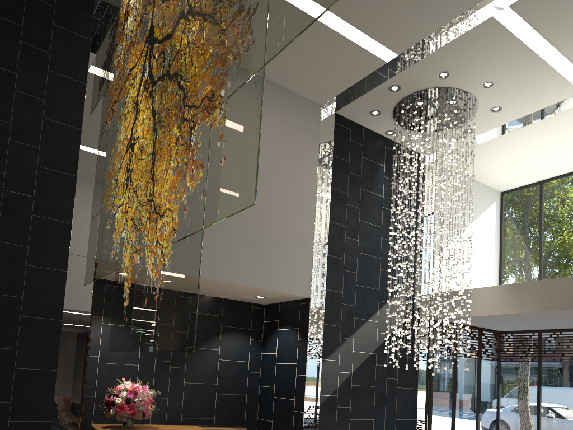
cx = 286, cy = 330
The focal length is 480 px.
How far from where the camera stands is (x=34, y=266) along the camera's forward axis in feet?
17.3

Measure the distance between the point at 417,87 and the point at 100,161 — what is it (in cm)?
517

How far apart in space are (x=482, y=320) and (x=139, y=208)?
744 cm

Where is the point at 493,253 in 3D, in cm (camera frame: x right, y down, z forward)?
(451, -169, 1053)

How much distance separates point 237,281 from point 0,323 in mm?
2933

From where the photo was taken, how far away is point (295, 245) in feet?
24.2

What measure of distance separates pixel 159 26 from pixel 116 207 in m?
1.21

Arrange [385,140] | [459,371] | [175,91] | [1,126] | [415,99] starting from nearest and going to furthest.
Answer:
[175,91] → [1,126] → [415,99] → [385,140] → [459,371]

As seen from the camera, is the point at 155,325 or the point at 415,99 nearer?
the point at 155,325

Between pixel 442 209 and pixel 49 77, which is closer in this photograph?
pixel 49 77

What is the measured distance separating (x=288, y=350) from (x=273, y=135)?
330 centimetres

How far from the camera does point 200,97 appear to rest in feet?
7.90

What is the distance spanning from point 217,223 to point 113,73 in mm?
2743

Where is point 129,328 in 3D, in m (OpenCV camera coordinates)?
(-0.96, -0.02, 2.95)

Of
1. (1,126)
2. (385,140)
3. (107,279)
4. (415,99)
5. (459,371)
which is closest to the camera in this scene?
(1,126)

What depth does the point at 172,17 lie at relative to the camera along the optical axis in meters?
2.89

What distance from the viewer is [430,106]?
7.49m

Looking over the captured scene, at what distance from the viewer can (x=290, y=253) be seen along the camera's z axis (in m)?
7.31

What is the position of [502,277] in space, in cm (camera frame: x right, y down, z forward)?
(474, -116, 1058)

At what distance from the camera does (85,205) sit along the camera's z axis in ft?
18.4

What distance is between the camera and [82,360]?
552 centimetres

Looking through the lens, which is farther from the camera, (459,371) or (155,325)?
(459,371)

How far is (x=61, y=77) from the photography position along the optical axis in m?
5.50
